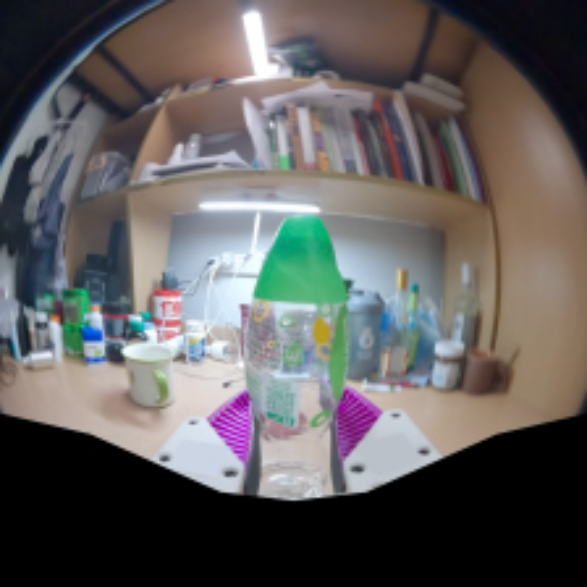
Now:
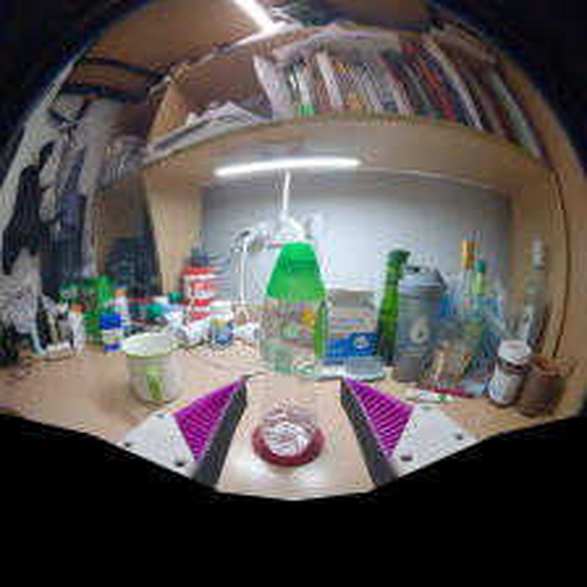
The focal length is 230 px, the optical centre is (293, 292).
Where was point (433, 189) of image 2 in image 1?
[375, 228]
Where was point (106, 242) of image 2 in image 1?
[75, 257]
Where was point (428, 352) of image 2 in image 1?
[374, 356]
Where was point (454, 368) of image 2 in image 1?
[397, 367]
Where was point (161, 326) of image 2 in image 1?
[143, 341]
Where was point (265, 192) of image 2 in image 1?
[230, 226]
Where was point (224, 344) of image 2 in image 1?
[197, 359]
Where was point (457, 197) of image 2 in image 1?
[395, 234]
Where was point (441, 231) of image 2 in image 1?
[380, 263]
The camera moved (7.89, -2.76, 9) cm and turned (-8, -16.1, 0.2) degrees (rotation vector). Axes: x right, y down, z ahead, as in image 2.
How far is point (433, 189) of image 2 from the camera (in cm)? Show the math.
Same point in image 1: (375, 228)
Lens distortion: too large to triangulate
Estimated depth ≈ 52.1 cm
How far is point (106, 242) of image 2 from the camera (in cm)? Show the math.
Same point in image 1: (75, 257)
Lens distortion: too large to triangulate
Estimated depth ≈ 63.9 cm
